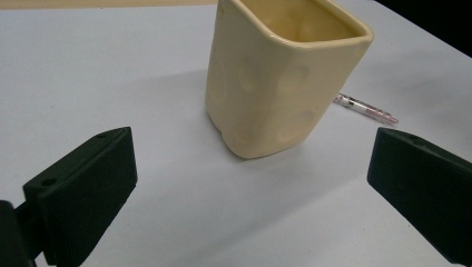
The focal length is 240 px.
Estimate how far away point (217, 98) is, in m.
0.192
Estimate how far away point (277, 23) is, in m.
0.200
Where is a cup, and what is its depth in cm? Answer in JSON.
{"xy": [284, 78], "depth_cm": 13.7}
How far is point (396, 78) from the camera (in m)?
0.350
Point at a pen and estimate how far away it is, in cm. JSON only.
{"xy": [365, 107], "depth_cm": 27.3}
